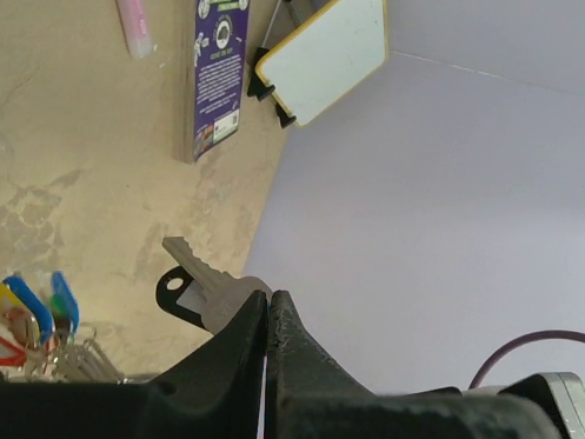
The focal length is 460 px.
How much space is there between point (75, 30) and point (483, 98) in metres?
0.739

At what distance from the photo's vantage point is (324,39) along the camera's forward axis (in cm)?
64.6

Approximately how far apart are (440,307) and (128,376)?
563mm

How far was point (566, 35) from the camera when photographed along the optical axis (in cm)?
64.6

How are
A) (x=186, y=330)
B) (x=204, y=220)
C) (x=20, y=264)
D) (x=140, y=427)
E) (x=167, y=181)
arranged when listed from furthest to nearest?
(x=186, y=330), (x=204, y=220), (x=167, y=181), (x=20, y=264), (x=140, y=427)

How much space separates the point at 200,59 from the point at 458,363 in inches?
27.73

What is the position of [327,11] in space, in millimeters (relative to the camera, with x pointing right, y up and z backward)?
(46, 270, -593)

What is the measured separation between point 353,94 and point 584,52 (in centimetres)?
39.6

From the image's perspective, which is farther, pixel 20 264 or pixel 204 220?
pixel 204 220

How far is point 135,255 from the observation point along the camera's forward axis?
0.532 meters

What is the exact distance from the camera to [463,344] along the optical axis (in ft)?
2.797

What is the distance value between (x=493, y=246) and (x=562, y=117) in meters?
0.265

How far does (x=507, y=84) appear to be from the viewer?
0.851 metres

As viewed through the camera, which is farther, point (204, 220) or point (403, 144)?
point (403, 144)

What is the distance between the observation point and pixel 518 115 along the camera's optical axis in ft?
2.768

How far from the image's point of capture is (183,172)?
0.570m

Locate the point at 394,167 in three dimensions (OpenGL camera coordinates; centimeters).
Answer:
(20.0, 10.1, -89.4)

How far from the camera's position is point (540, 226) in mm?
828

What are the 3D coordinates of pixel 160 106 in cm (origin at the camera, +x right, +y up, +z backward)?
(-13.9, 11.9, -48.2)

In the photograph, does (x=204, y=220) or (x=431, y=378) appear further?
(x=431, y=378)

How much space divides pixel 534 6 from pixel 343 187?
0.442 meters

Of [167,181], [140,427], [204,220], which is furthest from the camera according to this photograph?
[204,220]

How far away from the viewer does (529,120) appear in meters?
0.839
